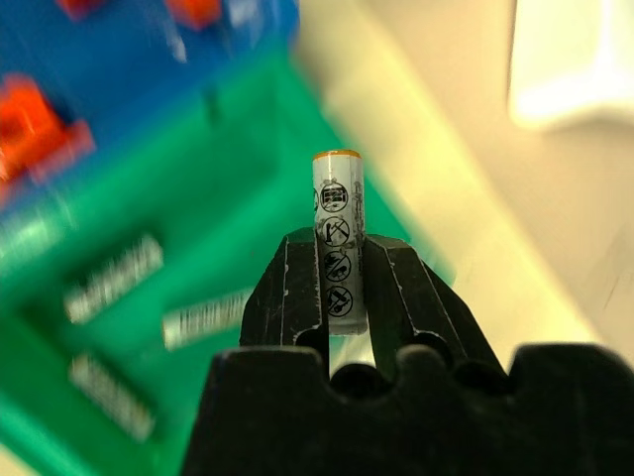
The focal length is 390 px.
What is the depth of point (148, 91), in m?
0.19
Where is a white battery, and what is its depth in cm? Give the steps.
Position in the image: (338, 169)
Opposite edges: (337, 150), (342, 333)
Span in the image = sqrt((342 - 337)^2 + (333 - 150)^2) = 183 px
Physical span ≈ 4.9 cm
Distance = focal length * physical span / span in the image = 390 * 4.9 / 183 = 10.4 cm
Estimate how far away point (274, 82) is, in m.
0.18
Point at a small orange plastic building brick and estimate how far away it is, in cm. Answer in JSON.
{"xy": [34, 133], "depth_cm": 16.3}
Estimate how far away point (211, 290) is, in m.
0.20
